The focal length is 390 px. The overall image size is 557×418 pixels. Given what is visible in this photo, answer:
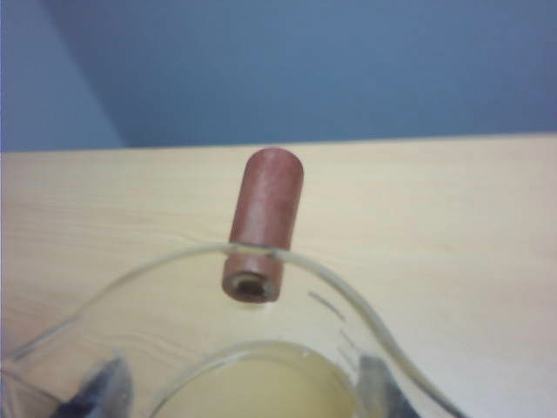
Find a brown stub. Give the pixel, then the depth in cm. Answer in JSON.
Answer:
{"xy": [261, 224], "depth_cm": 9.8}

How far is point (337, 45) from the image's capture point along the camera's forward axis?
1475 mm

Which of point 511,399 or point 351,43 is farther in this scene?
point 351,43

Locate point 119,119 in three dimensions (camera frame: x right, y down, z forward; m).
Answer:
(-0.924, -0.496, 2.242)

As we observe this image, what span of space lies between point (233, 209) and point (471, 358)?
1.009 feet

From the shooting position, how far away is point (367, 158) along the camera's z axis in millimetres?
504

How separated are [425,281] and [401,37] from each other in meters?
1.277

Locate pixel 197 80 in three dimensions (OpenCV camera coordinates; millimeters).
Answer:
(-393, -579, 1807)

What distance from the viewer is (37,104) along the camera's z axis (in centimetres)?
193.0

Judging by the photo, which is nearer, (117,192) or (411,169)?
(411,169)

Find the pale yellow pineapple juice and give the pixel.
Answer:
(261, 383)

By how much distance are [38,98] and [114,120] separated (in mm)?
406

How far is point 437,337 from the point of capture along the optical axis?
0.961 feet

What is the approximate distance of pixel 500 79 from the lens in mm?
1378

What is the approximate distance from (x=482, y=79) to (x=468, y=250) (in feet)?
4.185

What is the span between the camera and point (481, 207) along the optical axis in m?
0.383

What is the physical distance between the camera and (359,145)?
20.99 inches

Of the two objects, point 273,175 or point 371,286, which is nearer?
point 273,175

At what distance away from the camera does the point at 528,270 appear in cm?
31.6
